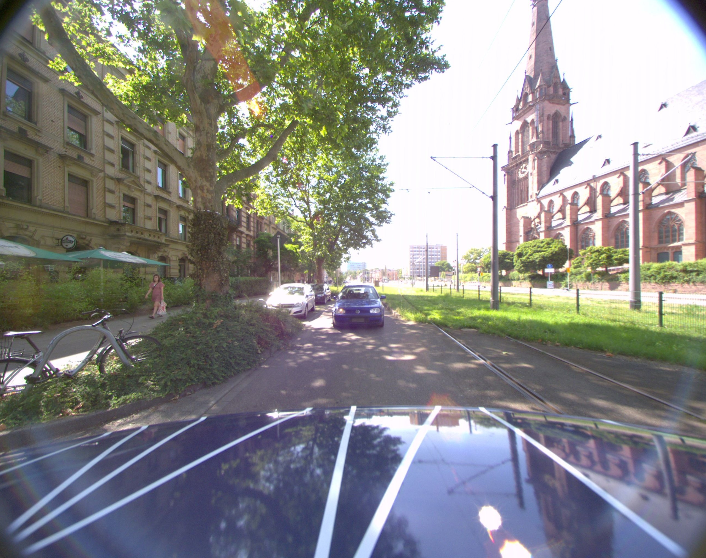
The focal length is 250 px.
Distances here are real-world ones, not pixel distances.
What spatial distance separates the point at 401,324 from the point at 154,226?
20501 millimetres

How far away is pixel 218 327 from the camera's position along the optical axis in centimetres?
526

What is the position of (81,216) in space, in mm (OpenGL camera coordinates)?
(-15472, 3569, -14315)

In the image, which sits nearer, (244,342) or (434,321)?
(244,342)

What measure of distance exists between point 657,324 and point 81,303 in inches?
769

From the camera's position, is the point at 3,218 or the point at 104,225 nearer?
the point at 3,218

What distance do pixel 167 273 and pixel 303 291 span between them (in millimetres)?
15691

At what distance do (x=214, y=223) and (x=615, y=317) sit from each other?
14.8 metres

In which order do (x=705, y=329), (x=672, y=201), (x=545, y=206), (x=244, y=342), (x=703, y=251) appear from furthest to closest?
(x=545, y=206), (x=672, y=201), (x=703, y=251), (x=705, y=329), (x=244, y=342)

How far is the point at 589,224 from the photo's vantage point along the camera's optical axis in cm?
4472

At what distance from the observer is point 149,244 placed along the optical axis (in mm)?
17230

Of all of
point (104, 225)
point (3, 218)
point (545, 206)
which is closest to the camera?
point (3, 218)

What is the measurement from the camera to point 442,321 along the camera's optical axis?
916 cm

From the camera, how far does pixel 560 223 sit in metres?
51.3

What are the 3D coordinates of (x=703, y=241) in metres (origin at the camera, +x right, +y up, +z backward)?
(44.84, 4.85, -31.88)

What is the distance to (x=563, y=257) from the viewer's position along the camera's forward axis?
37.1 metres

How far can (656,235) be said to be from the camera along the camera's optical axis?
3636 cm

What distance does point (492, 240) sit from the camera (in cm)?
1110

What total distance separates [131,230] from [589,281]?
156 feet

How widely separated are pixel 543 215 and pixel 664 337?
2257 inches

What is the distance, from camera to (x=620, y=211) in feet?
135

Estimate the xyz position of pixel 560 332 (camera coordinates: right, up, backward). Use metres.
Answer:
(5.78, -1.49, -6.93)

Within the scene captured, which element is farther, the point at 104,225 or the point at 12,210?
the point at 104,225
